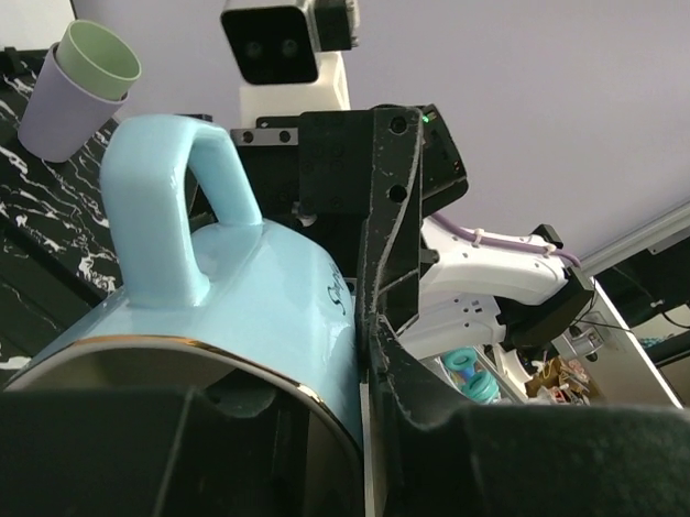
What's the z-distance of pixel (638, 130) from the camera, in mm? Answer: 649 millimeters.
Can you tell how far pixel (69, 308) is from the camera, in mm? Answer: 454 millimeters.
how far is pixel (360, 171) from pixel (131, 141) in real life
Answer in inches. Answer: 4.5 inches.
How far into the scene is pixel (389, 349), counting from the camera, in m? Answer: 0.104 meters.
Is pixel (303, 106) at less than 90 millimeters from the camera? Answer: Nope.
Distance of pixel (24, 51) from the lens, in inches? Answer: 22.7 inches.
